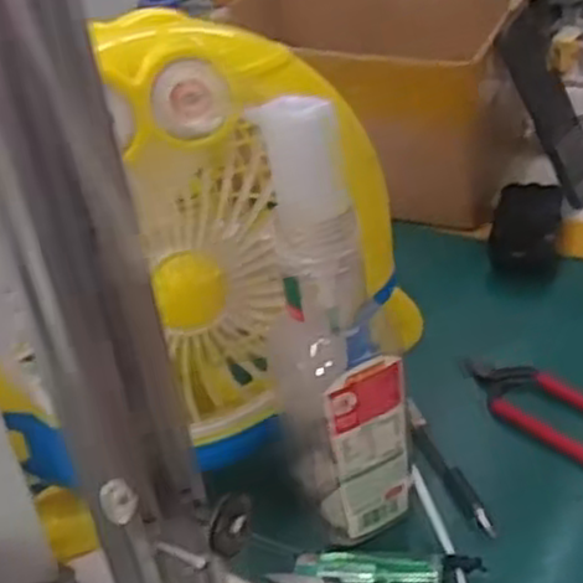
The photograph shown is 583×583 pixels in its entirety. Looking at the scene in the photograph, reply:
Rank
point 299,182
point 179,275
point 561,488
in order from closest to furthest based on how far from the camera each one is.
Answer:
point 299,182, point 179,275, point 561,488

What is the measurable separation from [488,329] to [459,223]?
0.107 meters

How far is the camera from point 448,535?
1.597ft

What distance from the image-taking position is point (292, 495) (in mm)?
510

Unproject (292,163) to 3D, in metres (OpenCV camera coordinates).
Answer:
(0.000, -0.057, 0.407)

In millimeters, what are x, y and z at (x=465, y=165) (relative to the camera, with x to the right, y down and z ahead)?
(140, -101, 729)

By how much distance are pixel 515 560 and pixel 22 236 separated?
322 mm

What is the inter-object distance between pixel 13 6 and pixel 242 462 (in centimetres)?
33.0

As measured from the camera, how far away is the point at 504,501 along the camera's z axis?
19.89 inches

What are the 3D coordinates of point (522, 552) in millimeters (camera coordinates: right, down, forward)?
(120, 136, 472)

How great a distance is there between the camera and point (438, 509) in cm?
50.3

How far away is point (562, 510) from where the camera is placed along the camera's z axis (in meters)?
0.493

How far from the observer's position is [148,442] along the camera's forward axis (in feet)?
1.059

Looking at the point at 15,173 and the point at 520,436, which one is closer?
the point at 15,173

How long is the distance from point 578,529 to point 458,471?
77mm

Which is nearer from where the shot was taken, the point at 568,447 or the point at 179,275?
the point at 179,275

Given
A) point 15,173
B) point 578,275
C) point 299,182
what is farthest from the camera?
point 578,275

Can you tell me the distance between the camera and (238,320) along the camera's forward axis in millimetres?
481

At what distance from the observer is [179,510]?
1.135 feet

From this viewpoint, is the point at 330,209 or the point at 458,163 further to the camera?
the point at 458,163

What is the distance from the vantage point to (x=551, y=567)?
0.462 meters

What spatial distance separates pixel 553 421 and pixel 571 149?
321 millimetres

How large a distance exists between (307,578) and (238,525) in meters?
0.159
